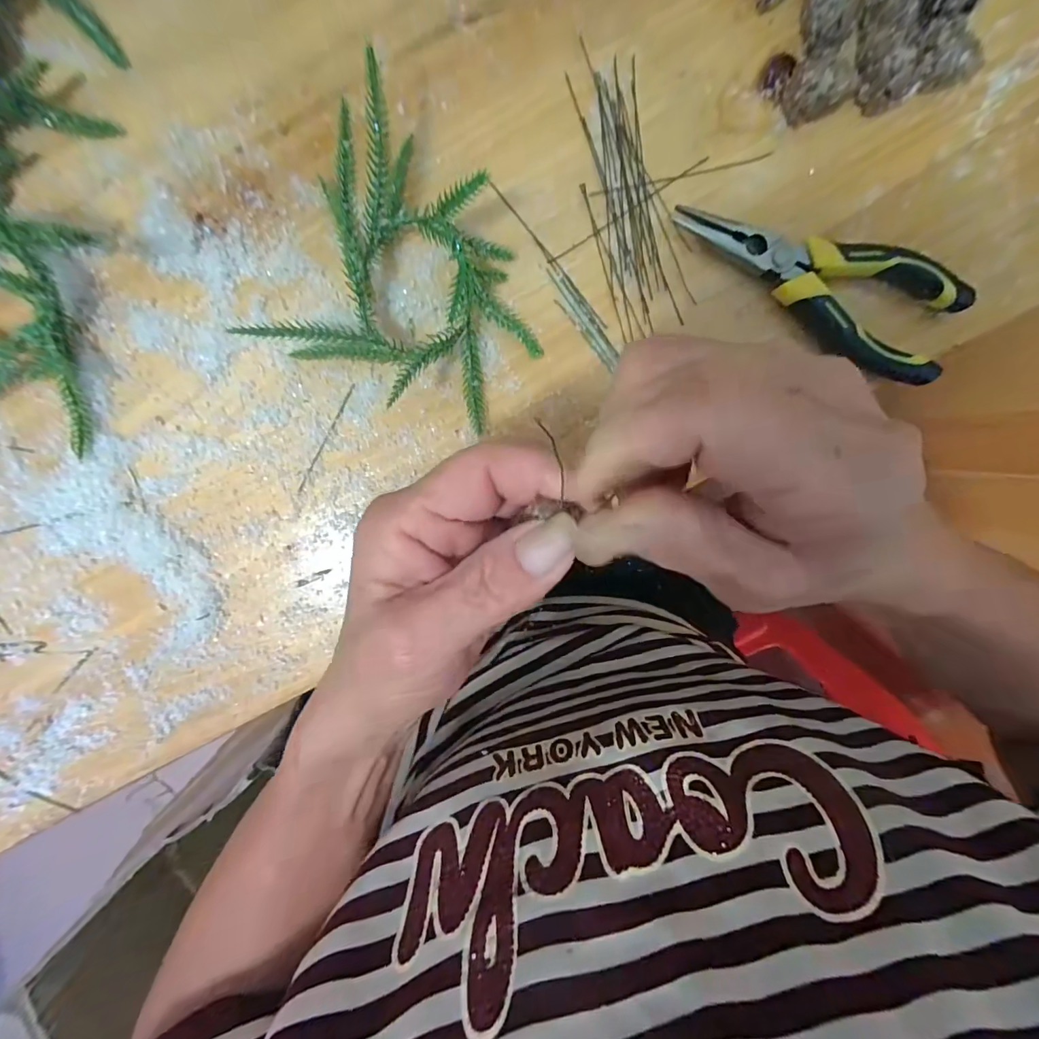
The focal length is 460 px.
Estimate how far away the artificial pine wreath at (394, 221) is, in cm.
22.5
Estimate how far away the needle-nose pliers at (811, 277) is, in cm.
24.2
